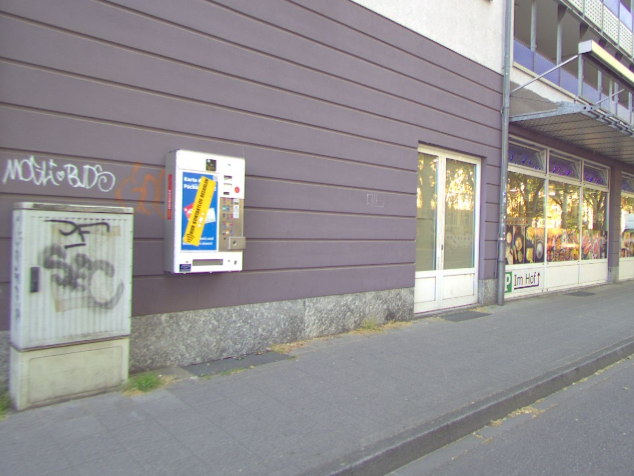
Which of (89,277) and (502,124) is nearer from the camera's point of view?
(89,277)

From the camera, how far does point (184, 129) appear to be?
4.55 meters

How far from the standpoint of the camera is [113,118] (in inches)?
162

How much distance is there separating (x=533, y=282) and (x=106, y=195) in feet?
27.5

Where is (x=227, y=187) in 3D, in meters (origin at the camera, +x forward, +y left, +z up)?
(4.53, 0.82, 0.45)

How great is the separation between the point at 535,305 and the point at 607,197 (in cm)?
638

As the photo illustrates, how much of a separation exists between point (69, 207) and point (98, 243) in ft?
1.07

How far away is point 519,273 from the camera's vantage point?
9310 mm

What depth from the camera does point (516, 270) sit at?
9.26 metres

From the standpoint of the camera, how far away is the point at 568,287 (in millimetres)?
10756

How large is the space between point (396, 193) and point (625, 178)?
10.7m

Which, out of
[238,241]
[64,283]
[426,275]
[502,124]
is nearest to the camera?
[64,283]

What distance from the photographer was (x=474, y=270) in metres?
8.21

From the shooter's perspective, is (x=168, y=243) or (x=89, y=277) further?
(x=168, y=243)

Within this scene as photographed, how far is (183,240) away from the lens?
426 cm

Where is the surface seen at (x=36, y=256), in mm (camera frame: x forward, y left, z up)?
(3460, 1933, -123)

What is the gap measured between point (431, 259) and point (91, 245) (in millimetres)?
5111

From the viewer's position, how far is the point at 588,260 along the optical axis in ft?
38.4

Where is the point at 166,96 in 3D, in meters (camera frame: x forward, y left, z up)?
(4.41, 1.34, 1.21)

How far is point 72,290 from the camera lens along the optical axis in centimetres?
363

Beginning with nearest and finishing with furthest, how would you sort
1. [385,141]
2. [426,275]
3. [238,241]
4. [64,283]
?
[64,283] → [238,241] → [385,141] → [426,275]

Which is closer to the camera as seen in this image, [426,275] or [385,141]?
[385,141]

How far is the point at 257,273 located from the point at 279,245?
1.26 feet
